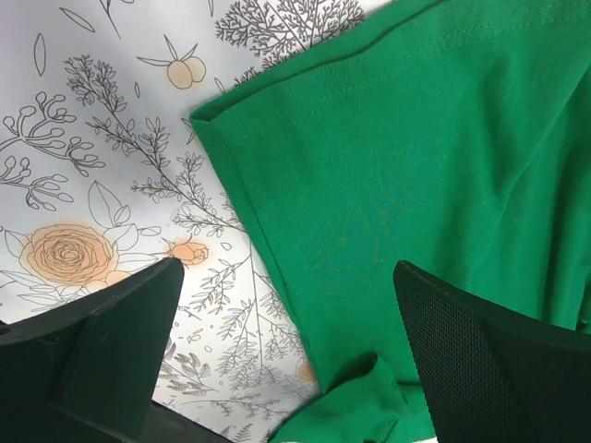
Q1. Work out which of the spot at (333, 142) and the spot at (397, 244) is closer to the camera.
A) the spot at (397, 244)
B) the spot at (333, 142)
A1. B

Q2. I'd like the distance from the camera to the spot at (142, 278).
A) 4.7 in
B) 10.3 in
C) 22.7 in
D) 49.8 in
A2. A

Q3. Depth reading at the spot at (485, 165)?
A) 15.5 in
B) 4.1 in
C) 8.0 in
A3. C

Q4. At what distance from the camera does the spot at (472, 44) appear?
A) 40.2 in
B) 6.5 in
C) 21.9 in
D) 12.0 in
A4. B

